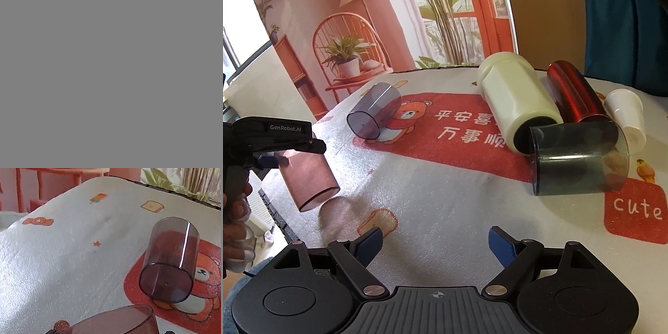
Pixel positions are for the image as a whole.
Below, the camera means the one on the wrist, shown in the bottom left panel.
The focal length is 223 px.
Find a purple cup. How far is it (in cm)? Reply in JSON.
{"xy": [168, 264], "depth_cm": 22.6}
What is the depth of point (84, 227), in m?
0.370
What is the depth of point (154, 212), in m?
0.410
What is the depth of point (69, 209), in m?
0.417
